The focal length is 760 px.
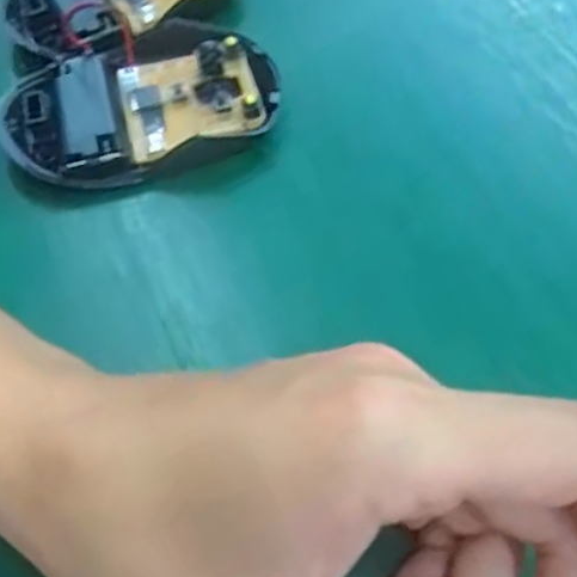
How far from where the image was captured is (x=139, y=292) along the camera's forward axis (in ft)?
0.769

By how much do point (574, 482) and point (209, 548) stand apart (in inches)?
2.56

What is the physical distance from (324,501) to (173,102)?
170 millimetres

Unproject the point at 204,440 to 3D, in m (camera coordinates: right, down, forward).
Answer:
(-0.016, 0.029, 0.148)

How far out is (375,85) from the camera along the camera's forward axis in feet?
0.921

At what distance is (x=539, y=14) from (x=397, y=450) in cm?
22.2

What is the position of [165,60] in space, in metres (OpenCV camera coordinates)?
(-0.045, -0.084, 0.276)

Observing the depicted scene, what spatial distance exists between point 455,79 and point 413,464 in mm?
185

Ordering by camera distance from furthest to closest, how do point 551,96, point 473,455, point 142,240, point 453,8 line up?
point 453,8 → point 551,96 → point 142,240 → point 473,455

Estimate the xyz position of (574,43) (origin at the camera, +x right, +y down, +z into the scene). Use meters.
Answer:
(0.106, -0.091, 0.288)

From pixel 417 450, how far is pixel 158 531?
0.049 meters

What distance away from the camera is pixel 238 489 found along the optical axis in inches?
5.53

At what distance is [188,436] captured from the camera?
15.0 centimetres

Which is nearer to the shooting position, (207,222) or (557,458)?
(557,458)

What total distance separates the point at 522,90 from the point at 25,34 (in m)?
0.186

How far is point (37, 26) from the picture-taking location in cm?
28.0

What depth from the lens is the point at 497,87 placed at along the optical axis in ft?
0.909

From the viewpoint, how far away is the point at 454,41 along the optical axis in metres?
0.294

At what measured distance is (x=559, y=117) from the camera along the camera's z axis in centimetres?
26.7

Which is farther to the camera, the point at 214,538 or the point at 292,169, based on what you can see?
the point at 292,169

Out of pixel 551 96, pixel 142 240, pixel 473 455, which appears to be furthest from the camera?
pixel 551 96

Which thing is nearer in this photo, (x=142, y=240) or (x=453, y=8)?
(x=142, y=240)

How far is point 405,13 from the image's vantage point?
0.988 ft
